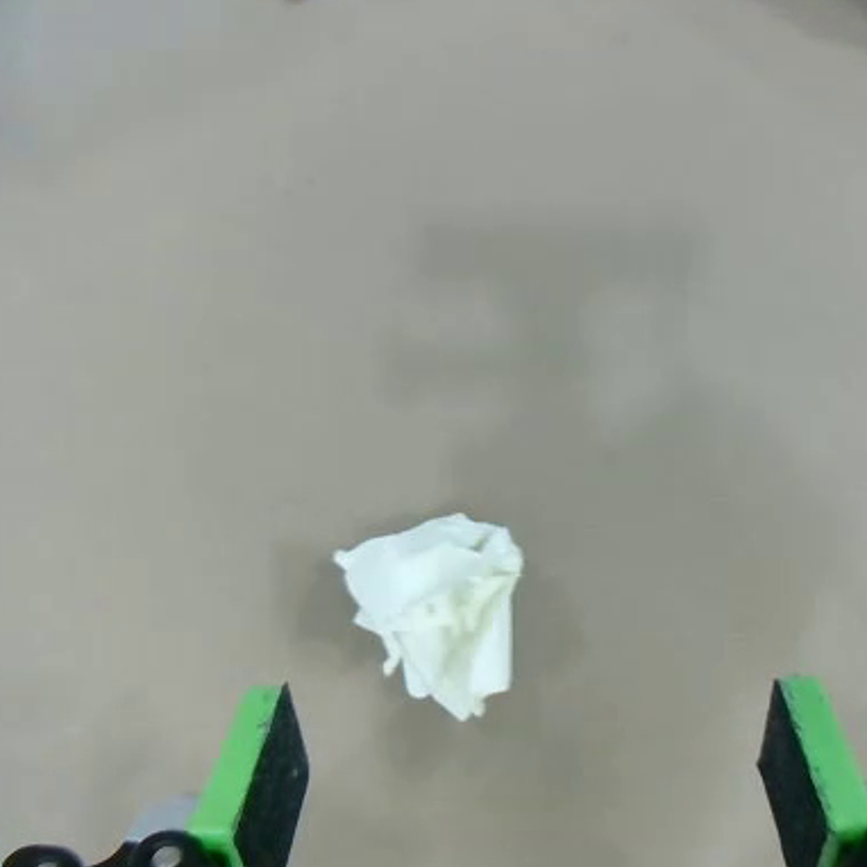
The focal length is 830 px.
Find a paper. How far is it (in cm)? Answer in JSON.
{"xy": [436, 611], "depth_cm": 21.9}
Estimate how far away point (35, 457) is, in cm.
23.8
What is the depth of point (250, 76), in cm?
22.6
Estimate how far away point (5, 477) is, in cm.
23.9
